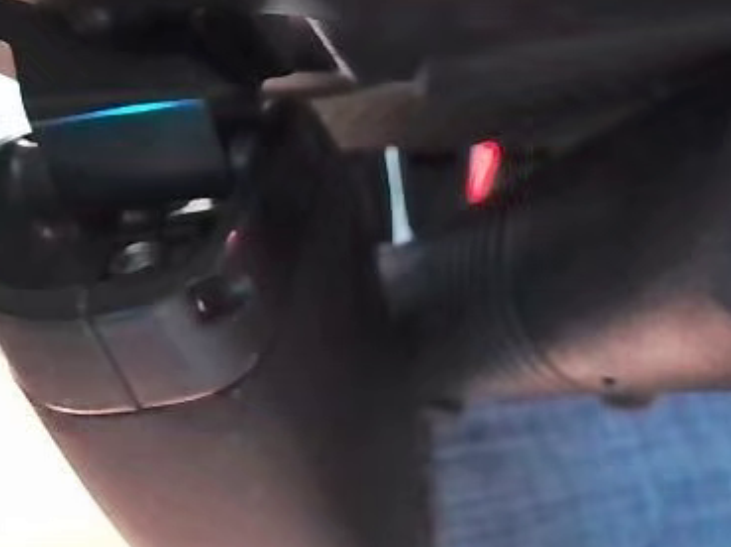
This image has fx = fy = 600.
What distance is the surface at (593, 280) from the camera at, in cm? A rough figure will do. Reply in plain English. About 6 cm from the camera.
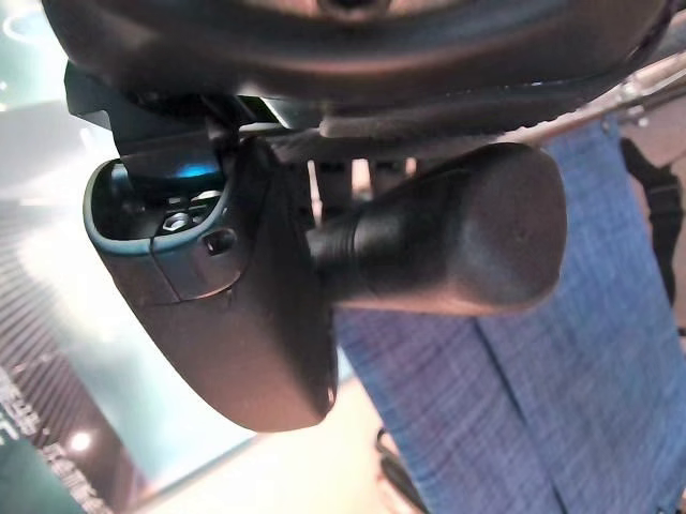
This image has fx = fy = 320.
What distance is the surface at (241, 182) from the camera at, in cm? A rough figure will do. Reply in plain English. About 6 cm from the camera.
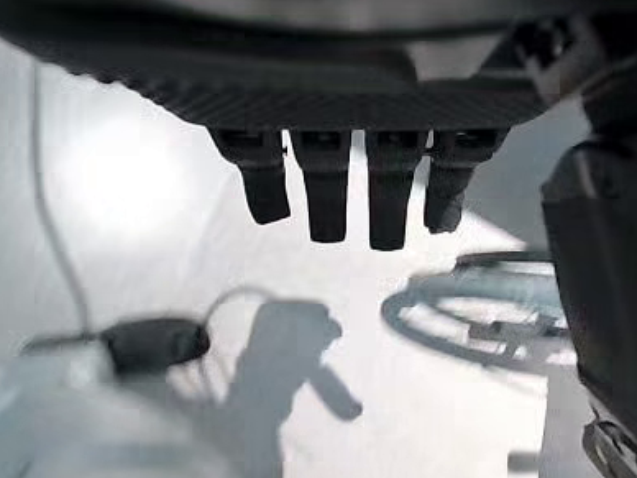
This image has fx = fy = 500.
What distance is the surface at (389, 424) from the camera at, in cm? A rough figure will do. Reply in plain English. About 63 cm from the camera.
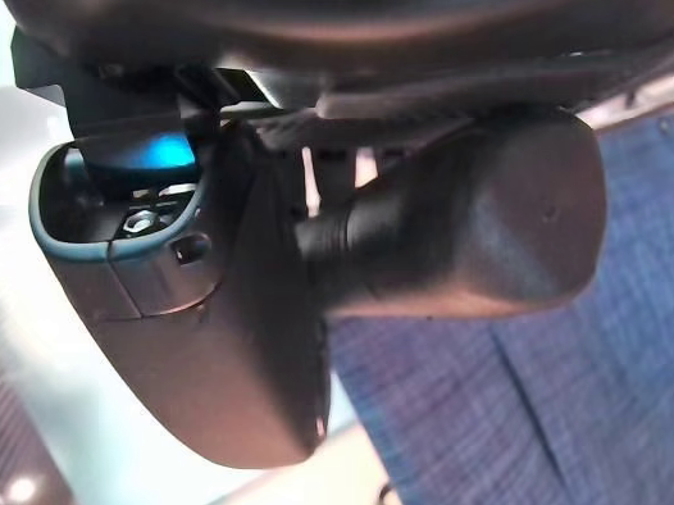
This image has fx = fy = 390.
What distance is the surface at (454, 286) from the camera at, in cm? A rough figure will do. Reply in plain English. About 7 cm from the camera.
